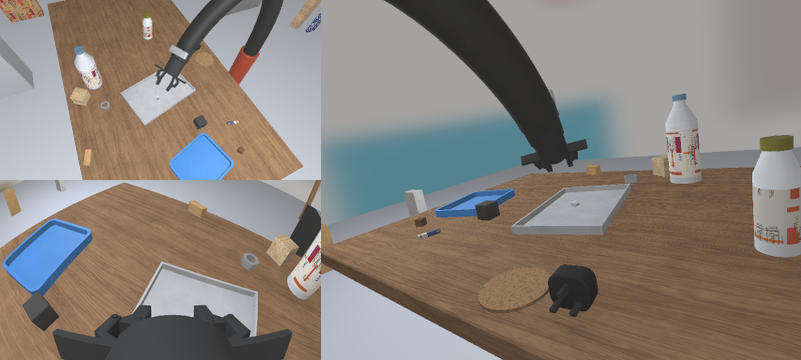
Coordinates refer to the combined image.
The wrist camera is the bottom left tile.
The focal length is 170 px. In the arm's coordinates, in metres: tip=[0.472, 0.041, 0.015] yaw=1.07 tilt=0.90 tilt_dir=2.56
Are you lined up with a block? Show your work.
Block: at (40, 311)
Spot straight below the gripper: (164, 341)
Error right in the picture ≈ -0.166 m
Error up in the picture ≈ 0.000 m
Picture right, in the arm's axes = (cos(yaw), sin(yaw)) = (cos(1.07), sin(1.07)) = (0.480, 0.877)
Picture up, in the arm's axes = (-sin(yaw), cos(yaw)) = (-0.877, 0.480)
Move = error right · picture right + error up · picture up = -0.166 · (0.480, 0.877) + 0.000 · (-0.877, 0.480) = (-0.080, -0.146) m
New position = tip + move = (0.472, 0.041) + (-0.080, -0.146) = (0.392, -0.105) m
Distance to move = √((-0.080)² + (-0.146)²) = 0.166 m
Lined up (within 0.02 m)? 0.166 ≥ 0.02, so no
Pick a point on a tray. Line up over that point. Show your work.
Tray: at (46, 255)
Spot straight below the gripper: (164, 341)
Error right in the picture ≈ -0.246 m
Error up in the picture ≈ 0.128 m
Picture right, in the arm's axes = (cos(yaw), sin(yaw)) = (cos(1.07), sin(1.07)) = (0.480, 0.877)
Picture up, in the arm's axes = (-sin(yaw), cos(yaw)) = (-0.877, 0.480)
Move = error right · picture right + error up · picture up = -0.246 · (0.480, 0.877) + 0.128 · (-0.877, 0.480) = (-0.230, -0.154) m
New position = tip + move = (0.472, 0.041) + (-0.230, -0.154) = (0.242, -0.113) m
Distance to move = √((-0.230)² + (-0.154)²) = 0.277 m
Lined up before the move (within 0.02 m)? 0.277 ≥ 0.02, so no
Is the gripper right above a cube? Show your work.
Cube: at (282, 249)
Spot straight below the gripper: (164, 341)
Error right in the picture ≈ 0.247 m
Error up in the picture ≈ 0.165 m
Picture right, in the arm's axes = (cos(yaw), sin(yaw)) = (cos(1.07), sin(1.07)) = (0.480, 0.877)
Picture up, in the arm's axes = (-sin(yaw), cos(yaw)) = (-0.877, 0.480)
Move = error right · picture right + error up · picture up = 0.247 · (0.480, 0.877) + 0.165 · (-0.877, 0.480) = (-0.026, 0.296) m
New position = tip + move = (0.472, 0.041) + (-0.026, 0.296) = (0.446, 0.337) m
Distance to move = √((-0.026)² + 0.296²) = 0.297 m
Lined up (within 0.02 m)? 0.297 ≥ 0.02, so no
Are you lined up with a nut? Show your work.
Nut: at (247, 264)
Spot straight below the gripper: (164, 341)
Error right in the picture ≈ 0.155 m
Error up in the picture ≈ 0.140 m
Picture right, in the arm's axes = (cos(yaw), sin(yaw)) = (cos(1.07), sin(1.07)) = (0.480, 0.877)
Picture up, in the arm's axes = (-sin(yaw), cos(yaw)) = (-0.877, 0.480)
Move = error right · picture right + error up · picture up = 0.155 · (0.480, 0.877) + 0.140 · (-0.877, 0.480) = (-0.048, 0.203) m
New position = tip + move = (0.472, 0.041) + (-0.048, 0.203) = (0.424, 0.244) m
Distance to move = √((-0.048)² + 0.203²) = 0.209 m
Lined up (within 0.02 m)? 0.209 ≥ 0.02, so no
